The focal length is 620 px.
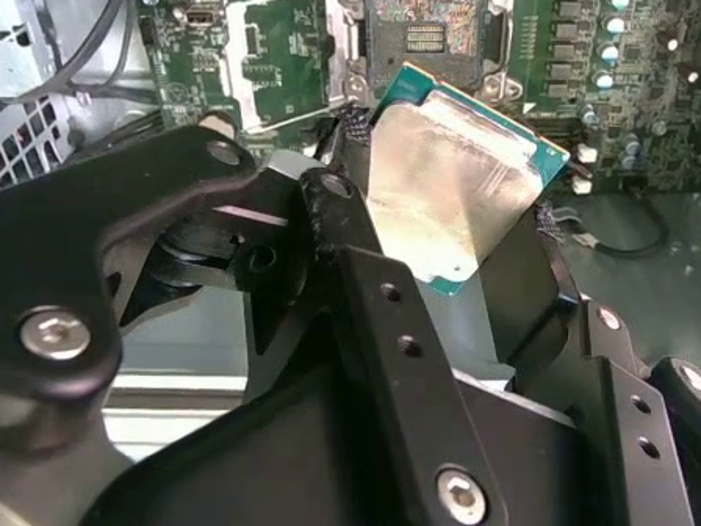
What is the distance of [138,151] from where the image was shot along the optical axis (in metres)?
0.094

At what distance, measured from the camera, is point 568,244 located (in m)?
0.322

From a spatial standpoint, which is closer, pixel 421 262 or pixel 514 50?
pixel 421 262

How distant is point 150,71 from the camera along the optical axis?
342 millimetres

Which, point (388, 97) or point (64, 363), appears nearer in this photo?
point (64, 363)

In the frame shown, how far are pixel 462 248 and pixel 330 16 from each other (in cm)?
17.9

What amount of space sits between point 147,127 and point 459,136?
26.9 cm

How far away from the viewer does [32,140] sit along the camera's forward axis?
334 millimetres

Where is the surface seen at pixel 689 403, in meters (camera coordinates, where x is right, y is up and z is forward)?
(0.057, -0.024, 0.102)

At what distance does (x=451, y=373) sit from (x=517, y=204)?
7.8cm

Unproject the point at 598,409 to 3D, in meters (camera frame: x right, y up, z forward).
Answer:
(0.036, -0.021, 0.089)

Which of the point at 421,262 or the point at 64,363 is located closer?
the point at 64,363

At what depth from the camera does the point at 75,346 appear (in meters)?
0.063

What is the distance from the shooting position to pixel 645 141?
0.326 m

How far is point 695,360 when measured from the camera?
24.6 cm

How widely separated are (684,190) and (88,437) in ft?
1.177

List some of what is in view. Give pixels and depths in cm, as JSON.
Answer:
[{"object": "cpu", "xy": [457, 191], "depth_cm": 14.5}, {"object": "cover", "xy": [283, 50], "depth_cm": 31.3}, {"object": "board", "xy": [636, 88], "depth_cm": 30.8}]

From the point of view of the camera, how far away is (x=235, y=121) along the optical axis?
34.1 cm
